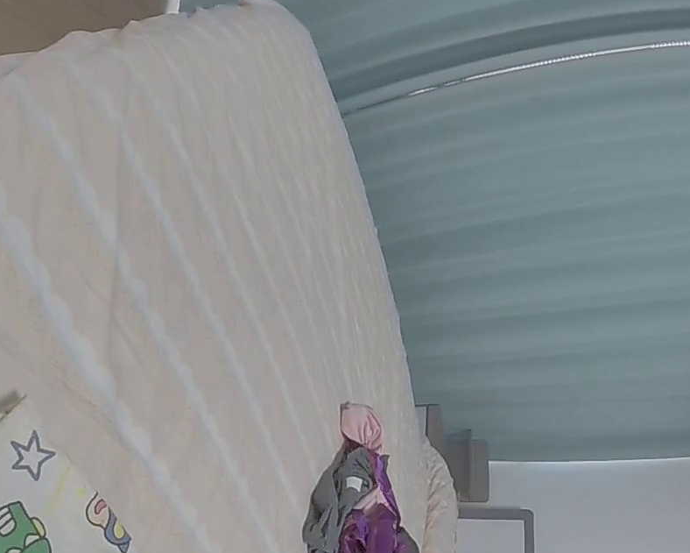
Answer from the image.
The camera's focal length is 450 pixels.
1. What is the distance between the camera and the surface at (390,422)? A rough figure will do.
Around 1.17 m.
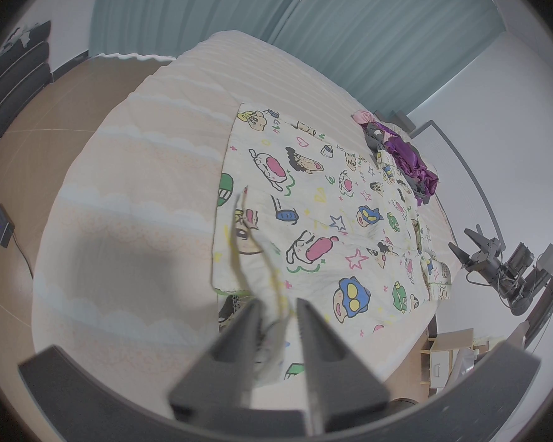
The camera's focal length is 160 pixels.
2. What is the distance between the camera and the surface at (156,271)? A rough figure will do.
Around 0.09 m.
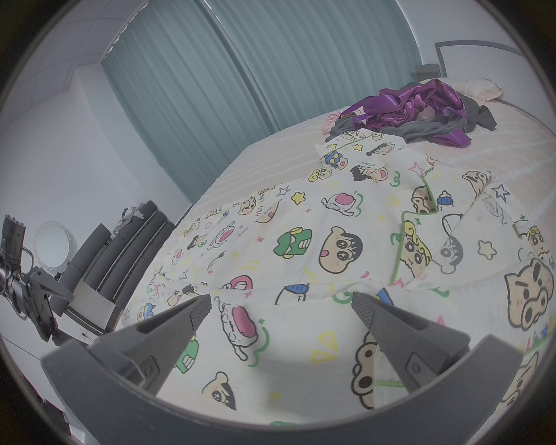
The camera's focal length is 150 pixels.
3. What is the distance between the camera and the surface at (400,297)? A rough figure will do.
Around 0.08 m.
